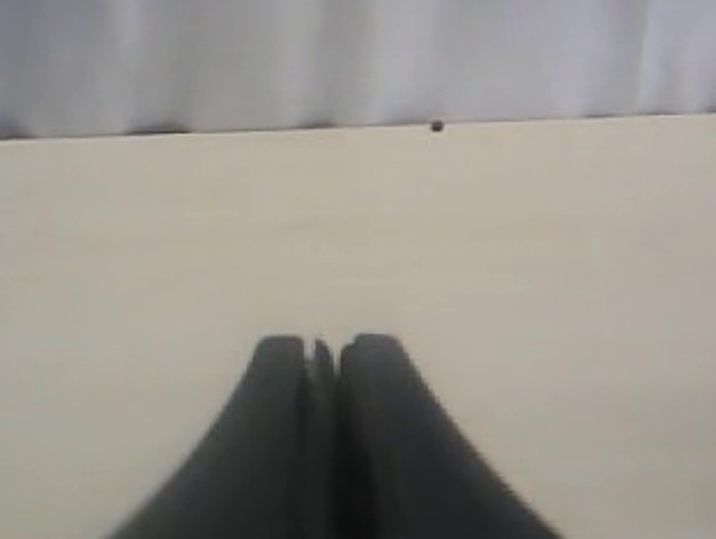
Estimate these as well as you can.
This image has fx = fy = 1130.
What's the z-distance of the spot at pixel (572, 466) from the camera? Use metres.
0.430 meters

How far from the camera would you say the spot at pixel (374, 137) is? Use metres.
0.678 meters

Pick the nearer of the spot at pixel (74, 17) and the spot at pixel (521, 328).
the spot at pixel (521, 328)

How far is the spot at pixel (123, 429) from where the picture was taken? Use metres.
0.452 meters

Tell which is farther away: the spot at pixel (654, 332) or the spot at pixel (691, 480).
the spot at pixel (654, 332)

